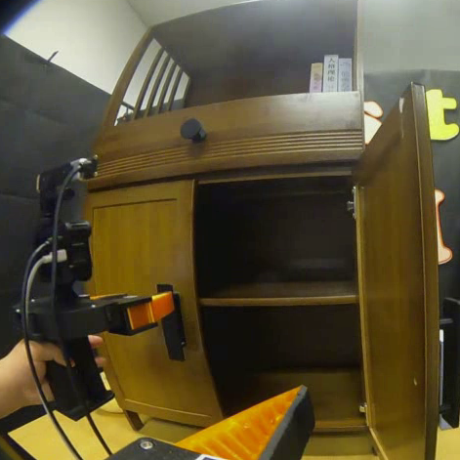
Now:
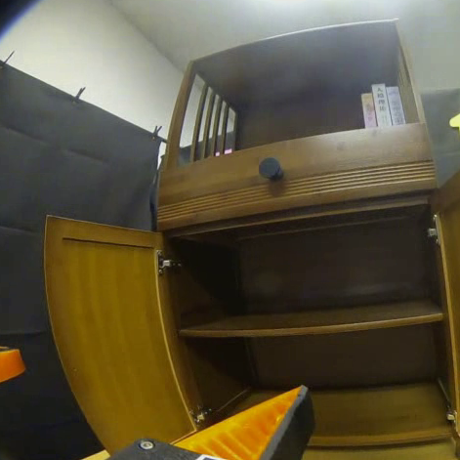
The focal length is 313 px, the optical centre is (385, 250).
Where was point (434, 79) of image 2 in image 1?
[409, 61]
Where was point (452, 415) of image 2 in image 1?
[363, 407]
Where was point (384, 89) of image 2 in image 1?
[336, 60]
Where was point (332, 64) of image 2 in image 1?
[290, 32]
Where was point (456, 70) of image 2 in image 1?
[426, 52]
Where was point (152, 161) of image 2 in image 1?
[109, 124]
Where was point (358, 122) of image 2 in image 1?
[308, 93]
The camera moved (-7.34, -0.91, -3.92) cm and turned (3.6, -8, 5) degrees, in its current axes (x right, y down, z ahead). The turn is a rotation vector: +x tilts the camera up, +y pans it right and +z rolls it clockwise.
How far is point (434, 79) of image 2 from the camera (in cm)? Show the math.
Match in image 1: (409, 61)
Lens distortion: too large to triangulate
Depth ≈ 131.4 cm
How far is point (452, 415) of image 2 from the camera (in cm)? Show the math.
Match in image 1: (363, 407)
Lens distortion: too large to triangulate
Depth ≈ 53.7 cm
